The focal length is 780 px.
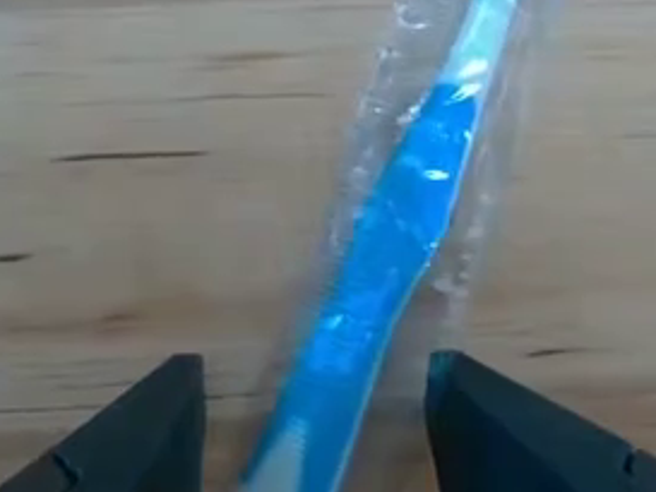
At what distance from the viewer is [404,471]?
0.116m

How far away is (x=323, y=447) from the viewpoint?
111 mm

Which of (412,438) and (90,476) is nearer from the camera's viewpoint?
(90,476)

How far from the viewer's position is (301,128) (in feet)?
0.360

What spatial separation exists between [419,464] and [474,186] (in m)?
0.042

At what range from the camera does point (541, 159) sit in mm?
118

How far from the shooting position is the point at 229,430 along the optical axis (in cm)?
11.0

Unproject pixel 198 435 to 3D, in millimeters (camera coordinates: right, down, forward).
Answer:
(-16, 24, 97)

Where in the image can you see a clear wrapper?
(395, 248)

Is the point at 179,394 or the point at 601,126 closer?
the point at 179,394

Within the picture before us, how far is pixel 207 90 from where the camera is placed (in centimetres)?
10.7

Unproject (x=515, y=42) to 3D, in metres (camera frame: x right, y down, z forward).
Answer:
(0.027, -0.030, 0.116)

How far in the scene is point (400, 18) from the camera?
0.112m

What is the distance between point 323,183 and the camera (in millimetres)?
111

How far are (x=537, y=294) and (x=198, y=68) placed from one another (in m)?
0.059

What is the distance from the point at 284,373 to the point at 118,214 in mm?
32

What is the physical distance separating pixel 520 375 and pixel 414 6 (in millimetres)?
56
